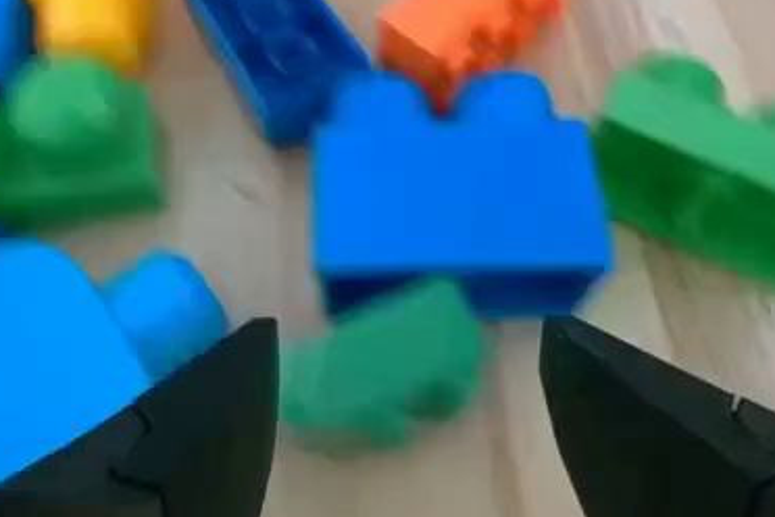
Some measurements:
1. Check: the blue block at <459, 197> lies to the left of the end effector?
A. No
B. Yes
A. No
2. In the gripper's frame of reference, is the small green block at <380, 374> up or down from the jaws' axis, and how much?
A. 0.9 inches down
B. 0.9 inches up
A. 0.9 inches down
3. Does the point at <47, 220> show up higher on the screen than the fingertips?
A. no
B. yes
B. yes
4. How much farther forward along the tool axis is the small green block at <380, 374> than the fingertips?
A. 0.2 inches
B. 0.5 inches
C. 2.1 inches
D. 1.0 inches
D. 1.0 inches
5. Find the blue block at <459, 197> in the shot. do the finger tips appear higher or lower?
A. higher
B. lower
B. lower
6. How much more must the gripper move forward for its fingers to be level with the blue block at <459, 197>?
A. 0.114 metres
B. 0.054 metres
B. 0.054 metres
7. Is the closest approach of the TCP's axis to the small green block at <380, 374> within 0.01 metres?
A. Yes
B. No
B. No
